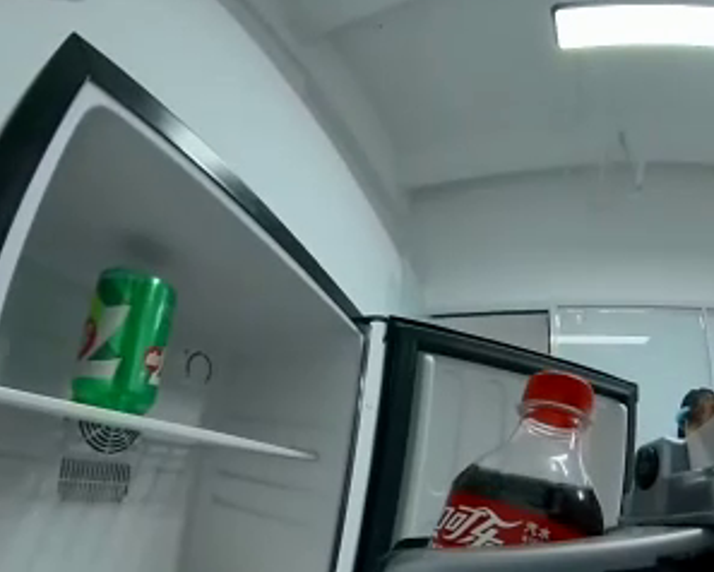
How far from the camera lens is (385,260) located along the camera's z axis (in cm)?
222.3

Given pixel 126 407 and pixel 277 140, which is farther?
pixel 277 140

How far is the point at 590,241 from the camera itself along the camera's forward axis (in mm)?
2555

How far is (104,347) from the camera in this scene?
0.215 m

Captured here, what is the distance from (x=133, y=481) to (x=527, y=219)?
2.970 meters

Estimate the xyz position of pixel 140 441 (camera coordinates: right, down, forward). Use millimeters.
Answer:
(-249, 167, 342)

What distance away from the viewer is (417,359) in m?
0.433

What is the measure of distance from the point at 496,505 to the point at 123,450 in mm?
388

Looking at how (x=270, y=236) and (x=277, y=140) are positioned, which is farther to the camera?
(x=277, y=140)

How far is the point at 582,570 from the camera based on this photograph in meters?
0.064

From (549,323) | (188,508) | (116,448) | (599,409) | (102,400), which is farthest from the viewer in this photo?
(549,323)

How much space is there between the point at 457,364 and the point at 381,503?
7.70 inches

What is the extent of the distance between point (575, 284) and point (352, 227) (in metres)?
1.667

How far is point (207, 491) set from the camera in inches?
15.64

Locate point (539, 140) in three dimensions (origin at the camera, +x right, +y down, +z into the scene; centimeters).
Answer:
(128.0, -106.9, 263.4)

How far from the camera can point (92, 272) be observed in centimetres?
30.1

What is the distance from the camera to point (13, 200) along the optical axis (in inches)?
4.65

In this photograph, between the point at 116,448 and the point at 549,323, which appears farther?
the point at 549,323

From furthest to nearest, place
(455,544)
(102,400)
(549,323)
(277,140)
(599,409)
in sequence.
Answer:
(549,323)
(277,140)
(599,409)
(102,400)
(455,544)

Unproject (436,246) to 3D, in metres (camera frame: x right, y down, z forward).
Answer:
(0.597, -0.308, 2.909)

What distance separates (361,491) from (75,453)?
316 millimetres

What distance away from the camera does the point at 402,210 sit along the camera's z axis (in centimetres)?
287.1

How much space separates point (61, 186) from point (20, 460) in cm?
24.7
